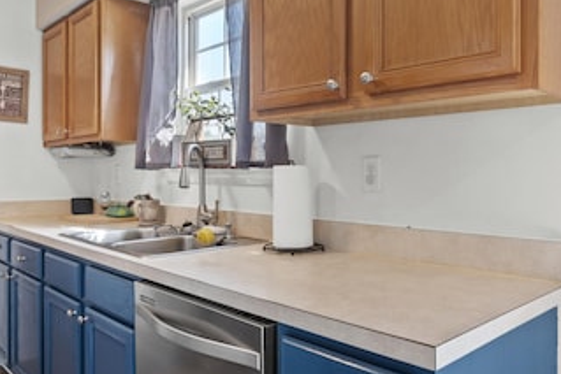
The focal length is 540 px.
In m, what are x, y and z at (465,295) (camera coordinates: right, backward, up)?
(0.42, -1.21, -0.25)

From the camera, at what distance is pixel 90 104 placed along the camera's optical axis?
294cm

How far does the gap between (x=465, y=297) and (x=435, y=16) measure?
65cm

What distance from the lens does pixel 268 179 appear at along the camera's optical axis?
2.22m

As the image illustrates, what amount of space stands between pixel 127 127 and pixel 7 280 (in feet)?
3.28

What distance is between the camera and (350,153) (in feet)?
6.12

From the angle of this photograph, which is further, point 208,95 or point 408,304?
point 208,95

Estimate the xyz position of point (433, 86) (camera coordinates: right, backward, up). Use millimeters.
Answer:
(368, -1279, 241)

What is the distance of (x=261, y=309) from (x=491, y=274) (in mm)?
649

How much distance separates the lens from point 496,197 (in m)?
1.46

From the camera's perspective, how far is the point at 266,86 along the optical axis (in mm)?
1723

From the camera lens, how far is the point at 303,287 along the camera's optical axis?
130cm

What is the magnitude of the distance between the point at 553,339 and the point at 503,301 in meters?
0.27

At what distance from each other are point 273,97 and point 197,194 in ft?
3.40

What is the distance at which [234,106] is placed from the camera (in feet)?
7.27

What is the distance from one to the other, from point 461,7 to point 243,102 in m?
1.06

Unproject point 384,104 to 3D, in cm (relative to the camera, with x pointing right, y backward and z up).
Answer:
(27, -140, 22)

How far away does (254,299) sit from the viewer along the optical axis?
122cm

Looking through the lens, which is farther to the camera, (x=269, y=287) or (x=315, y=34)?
(x=315, y=34)

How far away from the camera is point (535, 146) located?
4.55ft

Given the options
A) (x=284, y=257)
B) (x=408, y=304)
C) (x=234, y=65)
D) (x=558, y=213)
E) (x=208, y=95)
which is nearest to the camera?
(x=408, y=304)

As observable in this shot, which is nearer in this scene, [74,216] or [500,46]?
[500,46]

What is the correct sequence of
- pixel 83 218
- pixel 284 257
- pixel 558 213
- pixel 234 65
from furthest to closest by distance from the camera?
1. pixel 83 218
2. pixel 234 65
3. pixel 284 257
4. pixel 558 213
